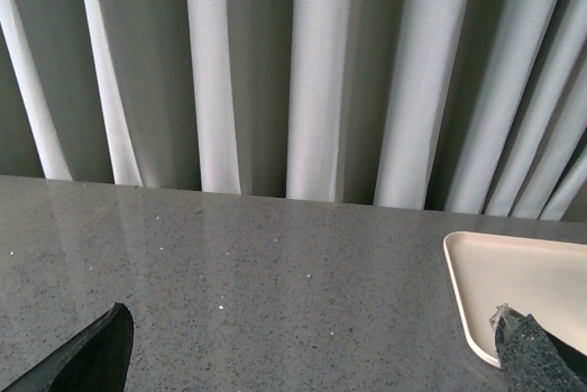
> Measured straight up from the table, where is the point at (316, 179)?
Around 3.9 centimetres
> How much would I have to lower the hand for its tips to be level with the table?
Around 24.1 centimetres
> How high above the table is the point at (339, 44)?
Around 22.6 centimetres
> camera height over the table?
Around 31.1 centimetres
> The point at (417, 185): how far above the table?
Around 3.8 centimetres
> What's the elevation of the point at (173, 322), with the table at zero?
Around 0.0 centimetres
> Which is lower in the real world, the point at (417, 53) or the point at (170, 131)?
The point at (170, 131)
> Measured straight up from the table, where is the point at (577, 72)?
Around 20.5 centimetres
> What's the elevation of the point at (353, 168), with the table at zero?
Around 5.2 centimetres
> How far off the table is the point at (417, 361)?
Around 0.0 centimetres
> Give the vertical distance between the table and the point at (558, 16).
Around 26.3 centimetres
